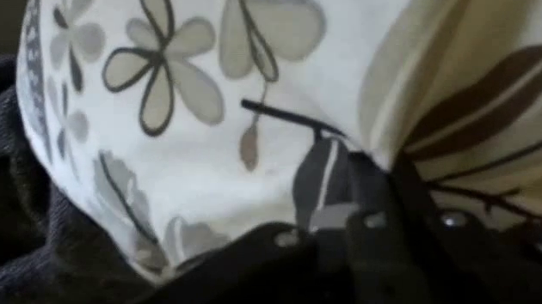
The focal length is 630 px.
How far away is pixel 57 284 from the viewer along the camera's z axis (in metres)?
0.477

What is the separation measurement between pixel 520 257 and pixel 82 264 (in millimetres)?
369

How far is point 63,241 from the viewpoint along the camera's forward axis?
42.5 centimetres

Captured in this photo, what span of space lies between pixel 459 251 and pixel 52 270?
1.334 feet

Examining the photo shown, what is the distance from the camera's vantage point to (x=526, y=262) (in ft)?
0.350

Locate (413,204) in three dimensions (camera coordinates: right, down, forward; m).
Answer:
(0.031, 0.011, 0.138)

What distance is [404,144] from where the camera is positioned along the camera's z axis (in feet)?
0.517

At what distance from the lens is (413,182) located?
0.486 ft

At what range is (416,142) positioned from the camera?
157 millimetres

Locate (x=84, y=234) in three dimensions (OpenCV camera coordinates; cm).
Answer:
(-12.3, 5.4, 41.9)

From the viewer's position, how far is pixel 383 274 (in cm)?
10.3

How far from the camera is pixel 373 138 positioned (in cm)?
15.1

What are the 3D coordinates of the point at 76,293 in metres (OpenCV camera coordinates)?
(-0.148, 0.108, 0.488)

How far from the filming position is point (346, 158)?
0.517ft
